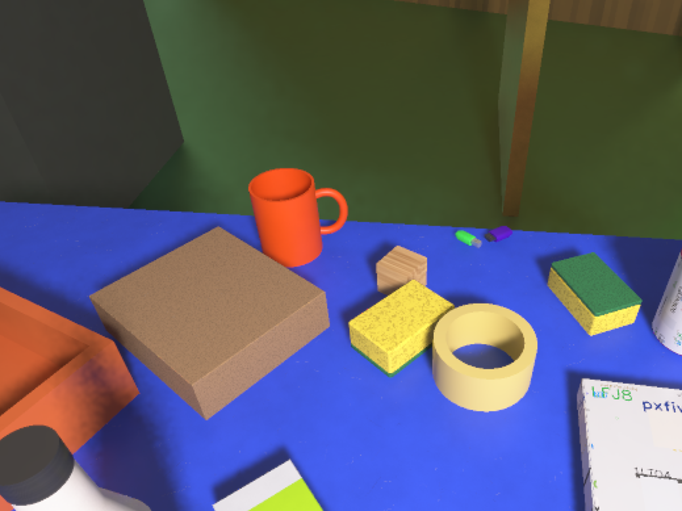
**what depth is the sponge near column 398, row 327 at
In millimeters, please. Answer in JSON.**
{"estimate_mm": 567}

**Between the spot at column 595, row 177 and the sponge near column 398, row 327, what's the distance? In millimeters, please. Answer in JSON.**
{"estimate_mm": 1655}

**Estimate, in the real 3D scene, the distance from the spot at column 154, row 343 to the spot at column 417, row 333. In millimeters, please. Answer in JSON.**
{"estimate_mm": 251}

